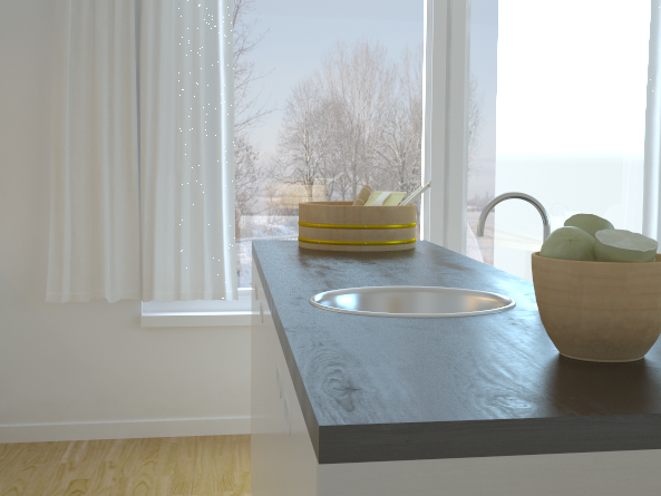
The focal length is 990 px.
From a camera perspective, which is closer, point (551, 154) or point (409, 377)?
point (409, 377)

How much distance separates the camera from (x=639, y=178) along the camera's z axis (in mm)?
4680

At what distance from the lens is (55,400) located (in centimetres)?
439

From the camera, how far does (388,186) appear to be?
4553mm

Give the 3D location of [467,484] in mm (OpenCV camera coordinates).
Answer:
(144, 248, 1034)

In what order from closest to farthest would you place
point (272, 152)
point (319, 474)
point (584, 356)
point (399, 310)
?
point (319, 474) → point (584, 356) → point (399, 310) → point (272, 152)

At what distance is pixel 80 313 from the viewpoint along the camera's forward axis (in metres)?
4.37

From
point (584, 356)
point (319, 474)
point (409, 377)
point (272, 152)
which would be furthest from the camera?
point (272, 152)

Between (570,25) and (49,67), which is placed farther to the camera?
(570,25)

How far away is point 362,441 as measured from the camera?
1.02 meters

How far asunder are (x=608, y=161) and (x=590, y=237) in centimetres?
348

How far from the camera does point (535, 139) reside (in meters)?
4.61

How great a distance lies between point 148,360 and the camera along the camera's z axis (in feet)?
14.5

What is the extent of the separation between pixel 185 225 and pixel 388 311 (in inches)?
90.7

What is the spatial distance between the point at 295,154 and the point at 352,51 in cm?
53

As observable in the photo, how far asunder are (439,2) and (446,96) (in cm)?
43

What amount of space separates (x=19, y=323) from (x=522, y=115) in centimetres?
243

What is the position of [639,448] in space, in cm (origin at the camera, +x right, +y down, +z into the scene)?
(34, 22, 105)

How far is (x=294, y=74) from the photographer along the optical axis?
446cm

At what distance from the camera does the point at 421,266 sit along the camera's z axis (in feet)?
8.37

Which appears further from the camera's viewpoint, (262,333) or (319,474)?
(262,333)

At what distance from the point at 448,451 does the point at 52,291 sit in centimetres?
348

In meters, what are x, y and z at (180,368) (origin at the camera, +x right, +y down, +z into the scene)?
(-0.66, 0.53, 4.43)
